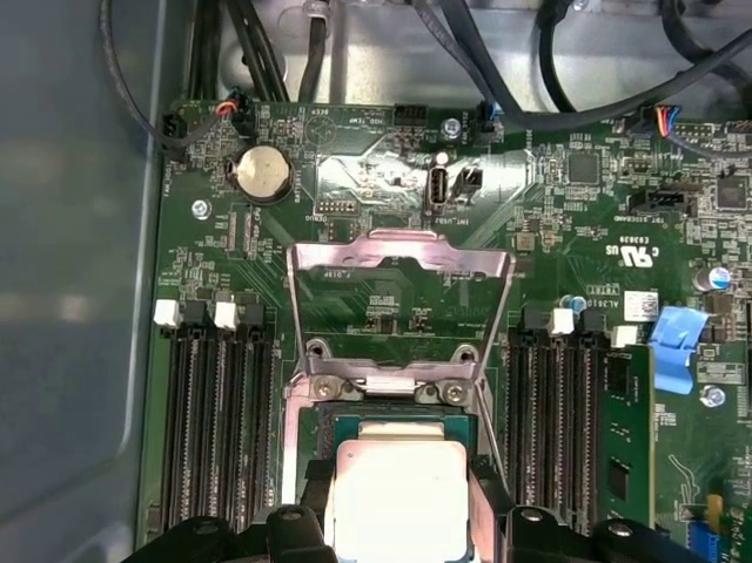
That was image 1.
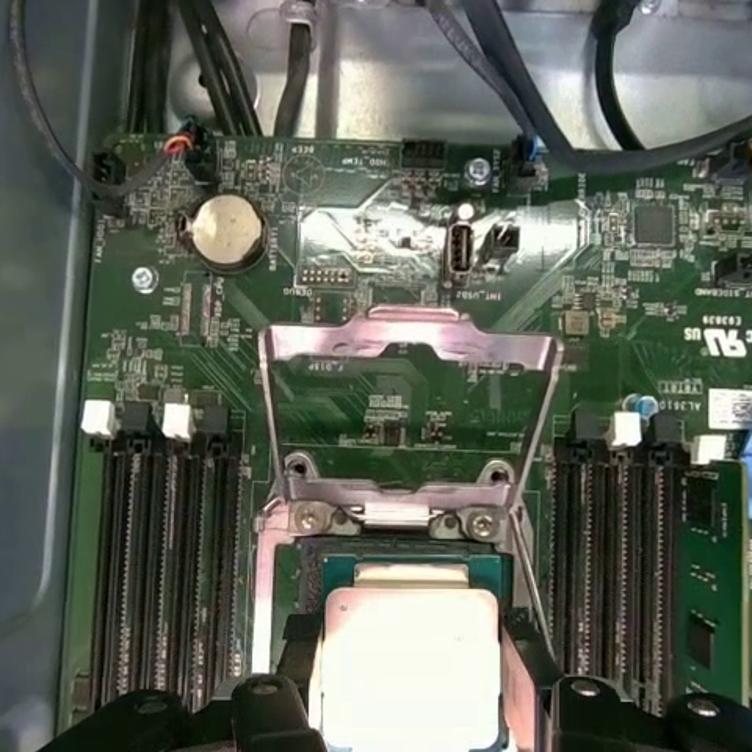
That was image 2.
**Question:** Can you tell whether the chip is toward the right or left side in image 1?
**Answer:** Right.

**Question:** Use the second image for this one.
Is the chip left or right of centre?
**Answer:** Right.

